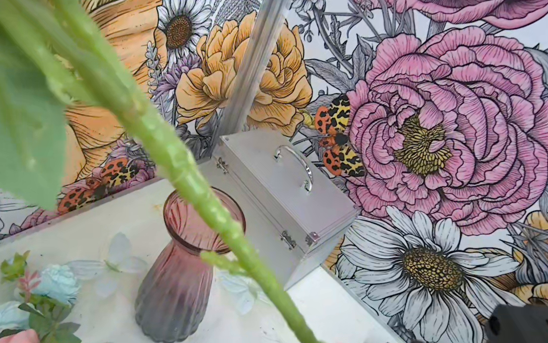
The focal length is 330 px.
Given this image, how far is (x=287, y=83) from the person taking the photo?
2.364 feet

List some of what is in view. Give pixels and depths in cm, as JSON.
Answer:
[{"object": "pink vase", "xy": [182, 269], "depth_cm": 39.9}]

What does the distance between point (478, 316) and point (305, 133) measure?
0.468 meters

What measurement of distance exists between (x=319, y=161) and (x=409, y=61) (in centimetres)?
25.6

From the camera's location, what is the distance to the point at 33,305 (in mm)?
406

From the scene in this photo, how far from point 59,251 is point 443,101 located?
66.1 cm

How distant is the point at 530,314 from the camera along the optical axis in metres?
0.140

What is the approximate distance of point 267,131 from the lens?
2.315 feet

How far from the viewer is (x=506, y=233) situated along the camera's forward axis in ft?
1.854

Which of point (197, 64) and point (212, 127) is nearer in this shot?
point (197, 64)

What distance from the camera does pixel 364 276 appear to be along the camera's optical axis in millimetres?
747

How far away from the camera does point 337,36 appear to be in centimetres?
63.2

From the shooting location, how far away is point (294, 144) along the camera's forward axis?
0.754 m

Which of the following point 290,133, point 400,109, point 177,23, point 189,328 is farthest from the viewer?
point 290,133

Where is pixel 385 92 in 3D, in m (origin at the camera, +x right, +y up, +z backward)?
(0.200, 0.135, -0.611)

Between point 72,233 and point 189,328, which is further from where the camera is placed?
point 72,233

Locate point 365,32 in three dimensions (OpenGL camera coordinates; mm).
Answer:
(161, 232, -601)

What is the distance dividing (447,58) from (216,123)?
0.495m
